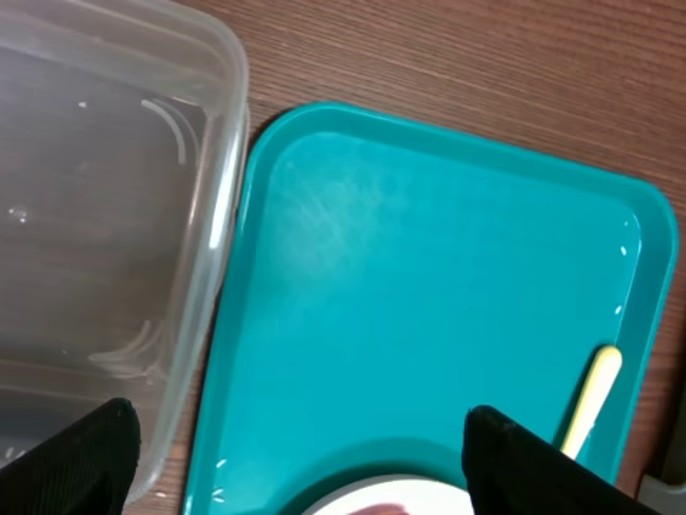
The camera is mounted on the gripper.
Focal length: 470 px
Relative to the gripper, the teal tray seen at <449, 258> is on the right.
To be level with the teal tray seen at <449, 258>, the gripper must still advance 0.199 metres.
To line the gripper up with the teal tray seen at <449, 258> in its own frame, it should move 0.095 metres right and 0.060 metres down.
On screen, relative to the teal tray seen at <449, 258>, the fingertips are lower.
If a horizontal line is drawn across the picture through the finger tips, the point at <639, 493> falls below it.
